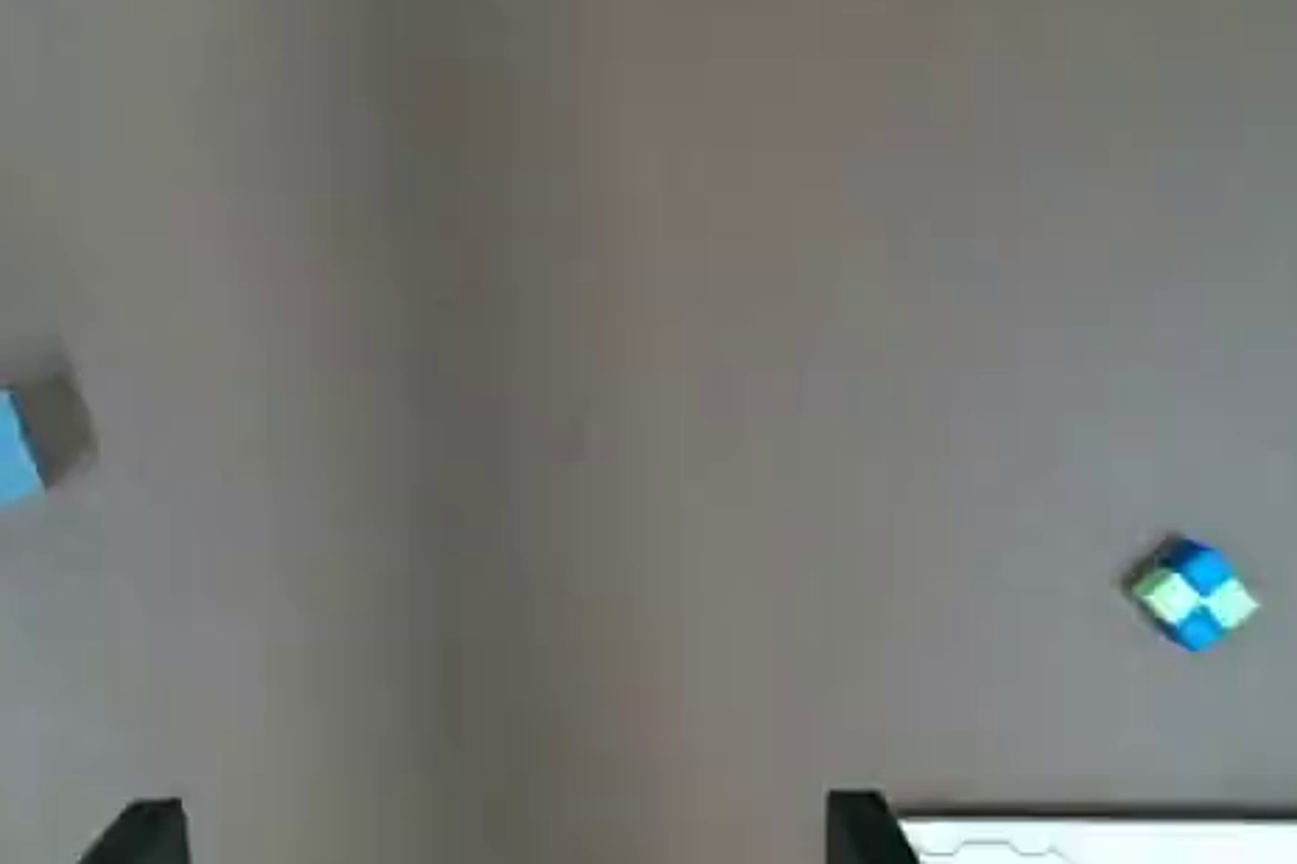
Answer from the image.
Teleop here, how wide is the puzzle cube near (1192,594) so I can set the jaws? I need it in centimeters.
5.0

